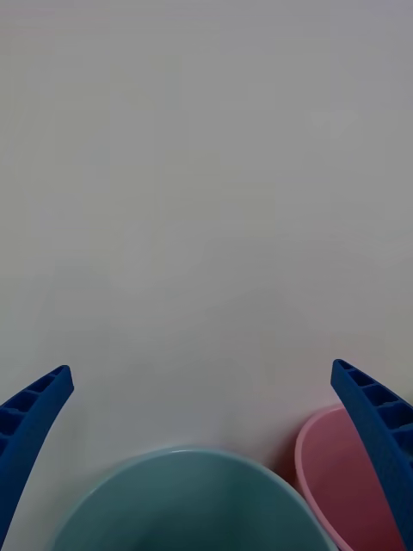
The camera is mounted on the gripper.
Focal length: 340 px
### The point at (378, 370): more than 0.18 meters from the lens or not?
yes

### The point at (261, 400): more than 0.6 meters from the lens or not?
no

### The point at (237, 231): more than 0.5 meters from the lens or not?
no

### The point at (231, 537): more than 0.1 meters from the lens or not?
yes

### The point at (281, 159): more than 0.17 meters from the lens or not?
yes

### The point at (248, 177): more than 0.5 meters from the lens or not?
no

